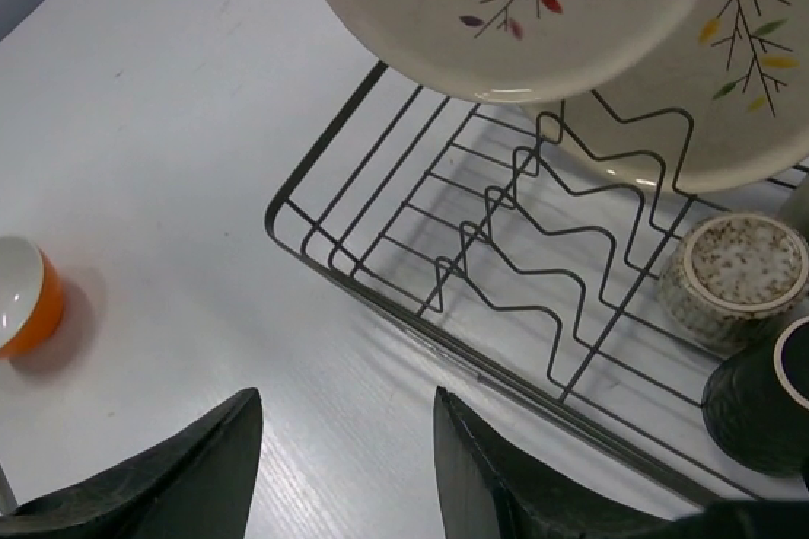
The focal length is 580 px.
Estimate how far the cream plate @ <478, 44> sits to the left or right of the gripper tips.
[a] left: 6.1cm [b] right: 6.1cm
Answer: b
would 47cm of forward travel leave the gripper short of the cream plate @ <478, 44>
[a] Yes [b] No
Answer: b
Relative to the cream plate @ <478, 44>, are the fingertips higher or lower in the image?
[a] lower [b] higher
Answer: a
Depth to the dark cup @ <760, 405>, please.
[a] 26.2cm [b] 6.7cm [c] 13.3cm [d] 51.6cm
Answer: a
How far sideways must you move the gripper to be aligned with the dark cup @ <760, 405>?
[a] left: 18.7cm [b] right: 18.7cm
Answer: b
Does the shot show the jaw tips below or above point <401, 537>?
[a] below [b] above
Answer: b
